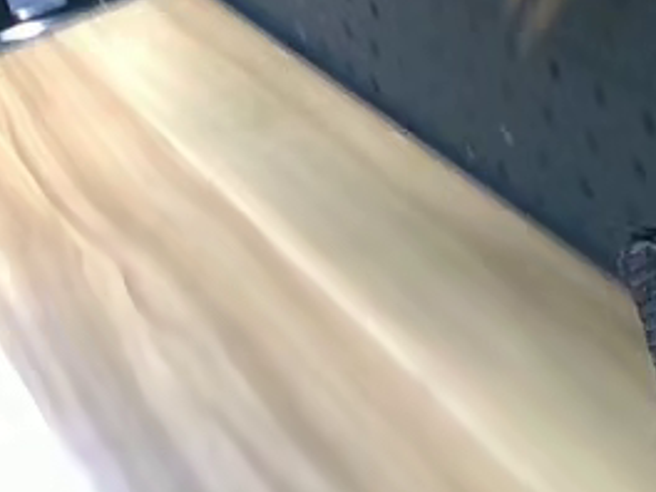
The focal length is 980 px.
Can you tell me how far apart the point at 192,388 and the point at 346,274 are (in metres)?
0.09

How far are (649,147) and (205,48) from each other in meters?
0.30

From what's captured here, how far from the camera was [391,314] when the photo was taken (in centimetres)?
43.2

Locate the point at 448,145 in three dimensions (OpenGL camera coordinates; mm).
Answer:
(58, 50, -492)

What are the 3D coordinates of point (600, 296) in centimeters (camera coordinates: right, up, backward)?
(11.2, -2.0, -42.9)

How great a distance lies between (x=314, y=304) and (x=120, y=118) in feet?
0.60

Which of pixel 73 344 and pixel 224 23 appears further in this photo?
pixel 224 23

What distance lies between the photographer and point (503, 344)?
0.42 m

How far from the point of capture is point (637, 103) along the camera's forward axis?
14.50 inches

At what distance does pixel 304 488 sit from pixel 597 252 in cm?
16.2

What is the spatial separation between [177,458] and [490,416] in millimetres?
121

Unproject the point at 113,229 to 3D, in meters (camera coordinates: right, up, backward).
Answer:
(-0.107, 0.008, -0.480)

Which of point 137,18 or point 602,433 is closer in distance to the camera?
point 602,433

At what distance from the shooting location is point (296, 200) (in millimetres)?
488

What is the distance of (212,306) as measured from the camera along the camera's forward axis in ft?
1.45

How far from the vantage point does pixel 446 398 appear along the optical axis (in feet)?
1.31

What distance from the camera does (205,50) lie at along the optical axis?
592 millimetres

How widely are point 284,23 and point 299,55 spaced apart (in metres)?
0.02

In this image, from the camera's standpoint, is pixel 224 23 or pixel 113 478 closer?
pixel 113 478

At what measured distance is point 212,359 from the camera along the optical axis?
0.42 meters

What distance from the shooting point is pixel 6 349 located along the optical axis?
425mm
